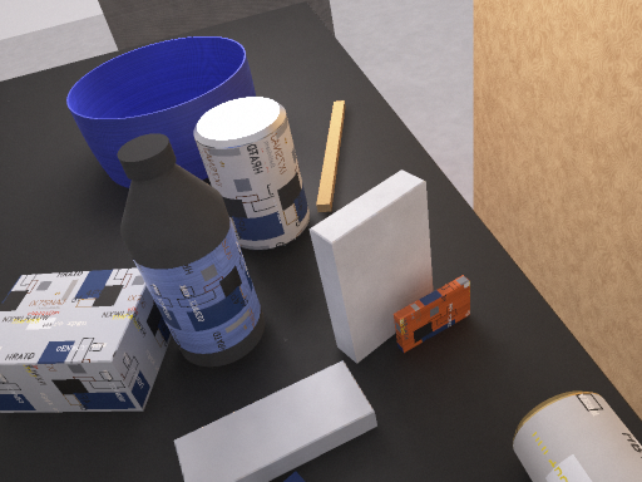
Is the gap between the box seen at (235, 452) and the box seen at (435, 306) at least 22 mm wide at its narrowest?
Yes.

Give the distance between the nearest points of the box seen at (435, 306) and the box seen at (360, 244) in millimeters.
10

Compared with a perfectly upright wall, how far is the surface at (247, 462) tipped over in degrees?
90

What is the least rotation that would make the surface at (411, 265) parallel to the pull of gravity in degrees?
0

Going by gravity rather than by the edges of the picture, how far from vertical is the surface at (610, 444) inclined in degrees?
80

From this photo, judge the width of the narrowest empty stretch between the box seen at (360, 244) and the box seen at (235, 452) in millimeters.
11

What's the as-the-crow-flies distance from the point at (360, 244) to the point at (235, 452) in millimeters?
140

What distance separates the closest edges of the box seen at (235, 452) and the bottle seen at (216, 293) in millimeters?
52

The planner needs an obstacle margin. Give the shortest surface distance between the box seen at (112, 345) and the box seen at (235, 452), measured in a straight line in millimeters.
48

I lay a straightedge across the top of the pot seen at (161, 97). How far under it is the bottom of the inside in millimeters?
85

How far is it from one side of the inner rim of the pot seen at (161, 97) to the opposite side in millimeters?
190

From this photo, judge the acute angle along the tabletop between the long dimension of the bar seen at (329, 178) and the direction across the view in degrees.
84

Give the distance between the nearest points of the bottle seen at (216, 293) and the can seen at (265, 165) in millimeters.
52

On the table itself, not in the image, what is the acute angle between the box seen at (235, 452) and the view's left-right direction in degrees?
24

